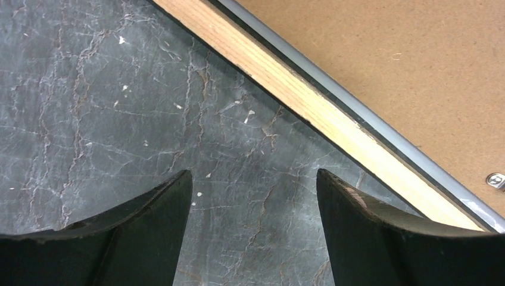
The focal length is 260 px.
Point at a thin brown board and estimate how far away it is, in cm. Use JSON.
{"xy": [197, 14], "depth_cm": 12.5}
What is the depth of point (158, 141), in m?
0.155
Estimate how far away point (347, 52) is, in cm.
15.3
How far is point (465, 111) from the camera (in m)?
0.159
